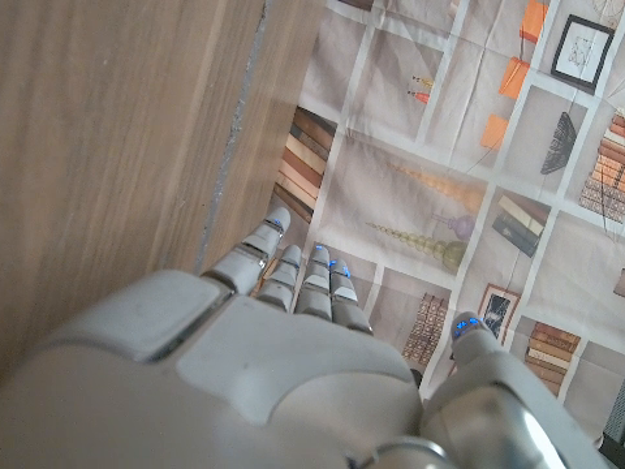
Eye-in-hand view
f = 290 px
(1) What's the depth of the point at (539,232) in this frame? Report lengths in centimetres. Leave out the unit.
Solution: 54.2
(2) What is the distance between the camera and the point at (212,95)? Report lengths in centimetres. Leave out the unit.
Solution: 24.0
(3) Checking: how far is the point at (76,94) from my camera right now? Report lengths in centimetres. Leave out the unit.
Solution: 13.2
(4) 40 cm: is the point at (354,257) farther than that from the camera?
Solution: Yes
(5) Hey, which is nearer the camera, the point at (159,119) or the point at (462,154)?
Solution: point at (159,119)
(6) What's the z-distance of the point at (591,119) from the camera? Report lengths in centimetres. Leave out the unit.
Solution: 51.8
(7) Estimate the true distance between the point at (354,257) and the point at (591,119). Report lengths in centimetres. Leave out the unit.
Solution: 52.1
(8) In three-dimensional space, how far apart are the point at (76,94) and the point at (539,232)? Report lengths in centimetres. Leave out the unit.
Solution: 69.1
